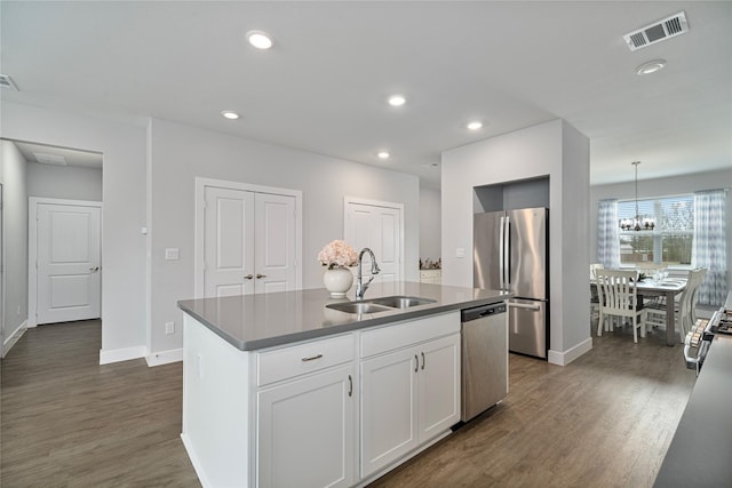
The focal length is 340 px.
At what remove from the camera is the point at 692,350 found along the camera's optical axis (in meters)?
1.49

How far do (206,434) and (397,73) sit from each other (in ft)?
9.21

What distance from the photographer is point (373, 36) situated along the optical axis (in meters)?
2.25

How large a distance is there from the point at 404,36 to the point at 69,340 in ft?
18.7

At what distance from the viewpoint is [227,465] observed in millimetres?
1513

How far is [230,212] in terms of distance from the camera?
167 inches

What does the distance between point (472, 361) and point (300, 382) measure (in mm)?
1363

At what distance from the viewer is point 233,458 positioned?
145 centimetres

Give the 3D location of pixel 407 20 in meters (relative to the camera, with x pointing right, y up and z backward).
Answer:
(0.26, 1.39, -2.09)

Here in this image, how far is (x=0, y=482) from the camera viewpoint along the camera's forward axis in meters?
1.83

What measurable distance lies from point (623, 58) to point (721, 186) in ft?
19.3

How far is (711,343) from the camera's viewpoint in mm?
1399

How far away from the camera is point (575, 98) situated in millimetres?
3186

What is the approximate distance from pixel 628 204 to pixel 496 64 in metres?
6.76

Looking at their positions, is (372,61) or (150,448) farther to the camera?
(372,61)

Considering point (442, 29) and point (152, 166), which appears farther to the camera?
point (152, 166)

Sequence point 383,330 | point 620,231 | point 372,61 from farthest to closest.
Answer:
1. point 620,231
2. point 372,61
3. point 383,330

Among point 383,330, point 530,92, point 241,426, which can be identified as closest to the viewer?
point 241,426

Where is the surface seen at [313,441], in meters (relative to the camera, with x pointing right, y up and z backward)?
(-0.23, -0.89, -1.52)

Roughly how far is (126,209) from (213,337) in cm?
313

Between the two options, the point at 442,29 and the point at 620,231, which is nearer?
the point at 442,29

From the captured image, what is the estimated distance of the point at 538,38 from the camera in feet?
7.45

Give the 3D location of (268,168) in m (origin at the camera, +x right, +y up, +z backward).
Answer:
(-1.33, 1.03, -4.60)
